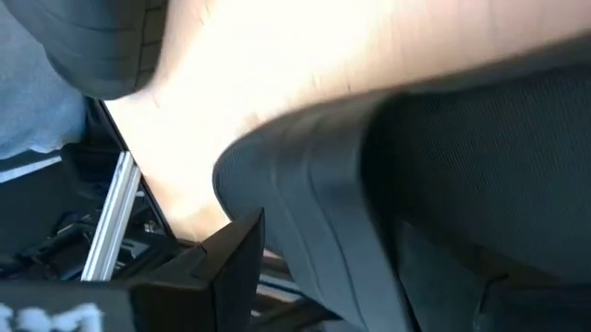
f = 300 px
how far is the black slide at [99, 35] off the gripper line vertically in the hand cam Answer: 6.8 cm up in the tool frame.
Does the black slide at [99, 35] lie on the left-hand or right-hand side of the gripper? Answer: From what I can see, left.
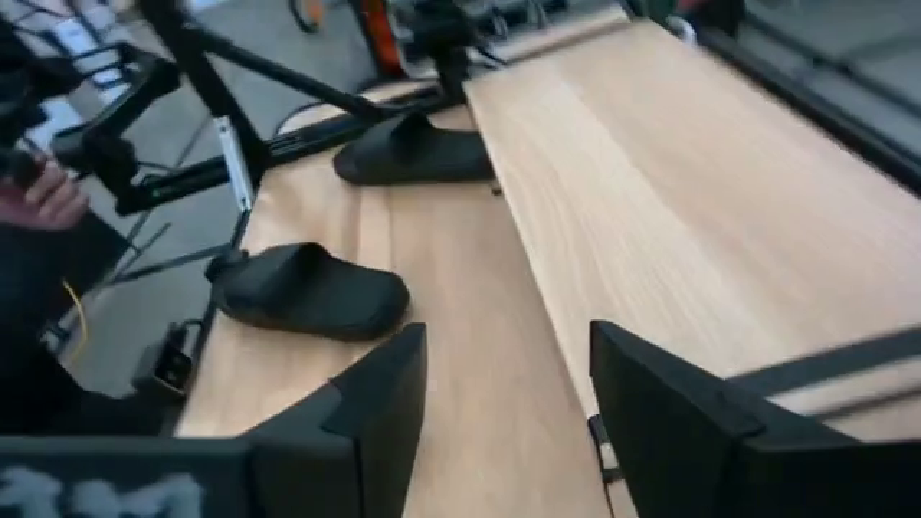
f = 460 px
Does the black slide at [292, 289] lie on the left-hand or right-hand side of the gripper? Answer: From what I can see, left.
